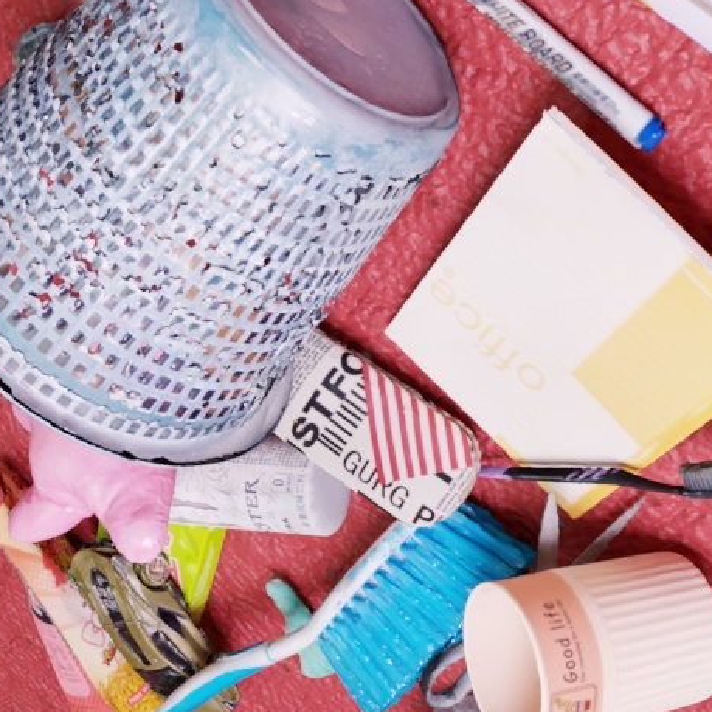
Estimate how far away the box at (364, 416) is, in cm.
77.4
